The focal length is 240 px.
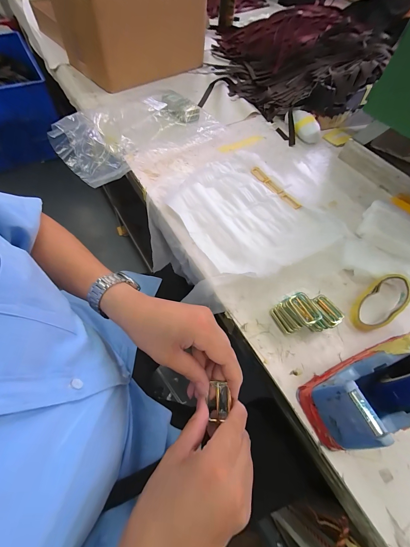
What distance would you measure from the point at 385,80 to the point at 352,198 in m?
0.218

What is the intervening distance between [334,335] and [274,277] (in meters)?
0.122

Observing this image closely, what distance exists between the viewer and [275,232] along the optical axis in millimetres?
458

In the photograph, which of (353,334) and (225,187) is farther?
(225,187)

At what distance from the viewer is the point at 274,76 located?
30.47 inches

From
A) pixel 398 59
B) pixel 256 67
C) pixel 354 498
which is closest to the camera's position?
pixel 354 498

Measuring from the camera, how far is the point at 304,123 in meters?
0.621

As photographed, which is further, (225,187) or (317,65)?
(317,65)

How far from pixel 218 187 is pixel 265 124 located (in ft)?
1.034

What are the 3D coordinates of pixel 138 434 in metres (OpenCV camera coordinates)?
(-0.093, 0.225, 0.340)

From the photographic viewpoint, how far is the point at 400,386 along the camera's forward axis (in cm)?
26.2

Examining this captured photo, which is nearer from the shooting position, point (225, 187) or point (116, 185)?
point (225, 187)

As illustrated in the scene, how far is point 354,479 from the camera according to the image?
0.283m

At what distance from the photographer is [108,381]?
10.49 inches

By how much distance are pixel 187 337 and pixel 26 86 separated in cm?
189.8

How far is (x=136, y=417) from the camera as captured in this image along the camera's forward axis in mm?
352

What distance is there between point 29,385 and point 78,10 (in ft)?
2.852

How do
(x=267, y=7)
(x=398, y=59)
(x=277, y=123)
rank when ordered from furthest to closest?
(x=267, y=7) → (x=277, y=123) → (x=398, y=59)

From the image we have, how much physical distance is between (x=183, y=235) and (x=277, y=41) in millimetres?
962

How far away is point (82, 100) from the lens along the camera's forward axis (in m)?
0.682

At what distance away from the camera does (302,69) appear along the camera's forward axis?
0.738 metres

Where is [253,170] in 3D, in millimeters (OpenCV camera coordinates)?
(110, -234, 548)

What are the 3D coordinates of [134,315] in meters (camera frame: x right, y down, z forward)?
(-0.082, 0.050, 0.282)
